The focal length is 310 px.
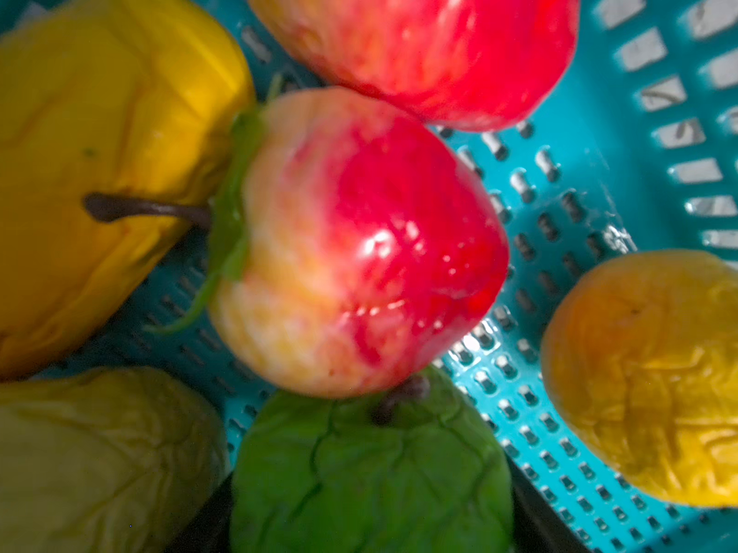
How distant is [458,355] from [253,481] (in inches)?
2.89

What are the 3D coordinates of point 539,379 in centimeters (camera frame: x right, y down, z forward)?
(6.3, 3.6, 11.4)

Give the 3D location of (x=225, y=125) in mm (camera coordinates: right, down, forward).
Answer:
(-29, -29, 63)

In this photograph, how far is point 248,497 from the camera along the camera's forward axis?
0.063 metres

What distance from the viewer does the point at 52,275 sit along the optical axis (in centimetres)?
6.2

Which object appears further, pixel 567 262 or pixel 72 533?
pixel 567 262

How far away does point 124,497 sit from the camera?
0.065 metres

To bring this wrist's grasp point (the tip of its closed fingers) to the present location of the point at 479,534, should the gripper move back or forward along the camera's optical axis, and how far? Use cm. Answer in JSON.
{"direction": "back", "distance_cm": 3.7}

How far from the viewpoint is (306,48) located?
0.182 feet

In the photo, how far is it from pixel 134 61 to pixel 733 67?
0.110 m

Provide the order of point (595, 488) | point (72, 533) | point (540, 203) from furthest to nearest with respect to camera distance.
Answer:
1. point (595, 488)
2. point (540, 203)
3. point (72, 533)

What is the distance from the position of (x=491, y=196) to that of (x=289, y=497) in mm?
91

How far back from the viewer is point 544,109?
88 millimetres

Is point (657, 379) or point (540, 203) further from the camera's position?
point (540, 203)

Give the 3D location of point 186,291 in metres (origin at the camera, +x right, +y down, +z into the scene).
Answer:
(-0.060, 0.005, 0.102)

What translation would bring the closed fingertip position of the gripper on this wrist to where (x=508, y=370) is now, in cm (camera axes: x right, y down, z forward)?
(5.0, -1.9, 1.9)

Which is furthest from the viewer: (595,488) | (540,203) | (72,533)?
(595,488)

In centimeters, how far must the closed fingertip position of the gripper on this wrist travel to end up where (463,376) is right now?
4.2

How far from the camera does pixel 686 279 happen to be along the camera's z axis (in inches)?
2.71

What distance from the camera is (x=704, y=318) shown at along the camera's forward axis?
0.206 ft

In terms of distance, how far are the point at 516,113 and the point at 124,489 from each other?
0.115 meters

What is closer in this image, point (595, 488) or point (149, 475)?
point (149, 475)

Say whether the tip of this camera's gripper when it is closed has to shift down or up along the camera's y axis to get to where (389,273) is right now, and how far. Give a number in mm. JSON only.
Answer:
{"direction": "up", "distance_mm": 51}

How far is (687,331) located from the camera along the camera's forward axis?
0.063 m

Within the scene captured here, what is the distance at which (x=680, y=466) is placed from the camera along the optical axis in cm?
6.2

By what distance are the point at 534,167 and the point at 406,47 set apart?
6.1 cm
